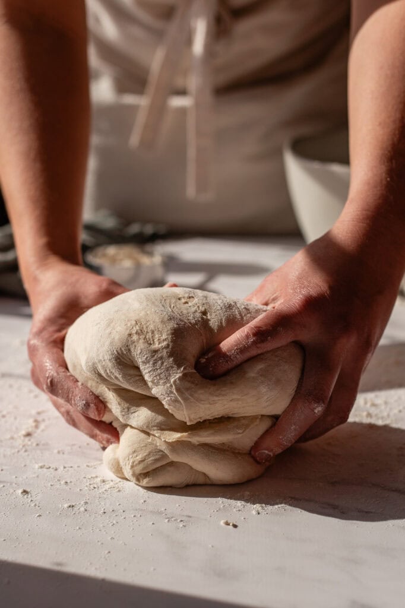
How big is the small bowl of flour at (127, 264) along its longest side? Use a full sentence. Answer: Measured end to end, the small bowl of flour at (127, 264) is approximately 0.3 ft.
How wide does the dough at (174, 391) measure? Use a full sentence. Answer: The dough at (174, 391) is roughly 0.6 ft across.
In terms of depth, which comes first from the camera: the dough at (174, 391) or the small bowl of flour at (127, 264)? Use a full sentence. Answer: Depth-wise, of the dough at (174, 391) and the small bowl of flour at (127, 264), the nearer is the dough.
